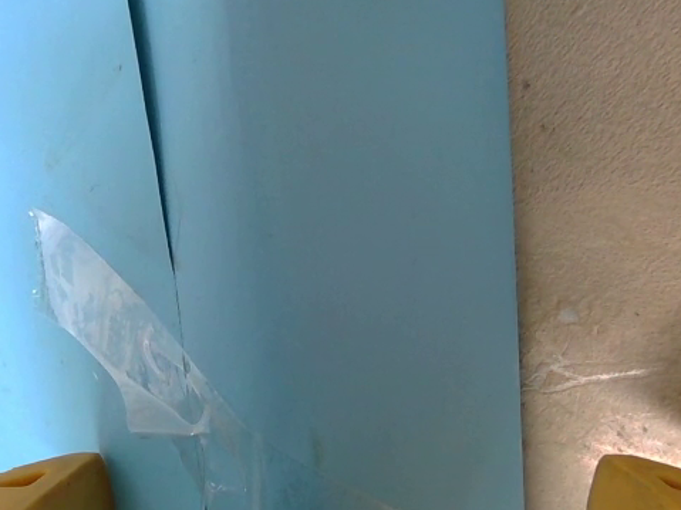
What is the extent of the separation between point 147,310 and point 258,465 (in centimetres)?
2.9

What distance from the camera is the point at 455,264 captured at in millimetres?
99

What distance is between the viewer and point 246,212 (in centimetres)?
7.8

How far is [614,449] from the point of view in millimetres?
109

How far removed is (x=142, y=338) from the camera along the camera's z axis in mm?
86

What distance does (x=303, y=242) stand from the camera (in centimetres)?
8.1

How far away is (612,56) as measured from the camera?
9.6 cm

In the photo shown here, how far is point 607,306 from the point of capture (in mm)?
104

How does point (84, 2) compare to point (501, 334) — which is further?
point (501, 334)

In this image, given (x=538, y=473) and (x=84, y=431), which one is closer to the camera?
(x=84, y=431)

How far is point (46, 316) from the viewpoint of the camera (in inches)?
3.89

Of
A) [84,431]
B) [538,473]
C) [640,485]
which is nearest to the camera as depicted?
[640,485]

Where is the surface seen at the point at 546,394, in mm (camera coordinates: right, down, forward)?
(43, 29, 115)

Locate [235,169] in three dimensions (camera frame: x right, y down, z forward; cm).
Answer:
(-1.4, -1.2, 7.7)

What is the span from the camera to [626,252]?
10.1 cm

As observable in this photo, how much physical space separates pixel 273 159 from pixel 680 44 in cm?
6.8

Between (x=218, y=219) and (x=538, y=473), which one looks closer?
(x=218, y=219)

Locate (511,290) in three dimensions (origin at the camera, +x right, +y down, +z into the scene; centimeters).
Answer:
(3.4, 0.7, 11.0)

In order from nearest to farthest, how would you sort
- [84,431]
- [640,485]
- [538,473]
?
[640,485] → [84,431] → [538,473]

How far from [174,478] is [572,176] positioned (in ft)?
0.29

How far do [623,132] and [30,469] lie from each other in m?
0.11

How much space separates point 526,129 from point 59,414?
0.10 m

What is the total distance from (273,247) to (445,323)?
3.6cm
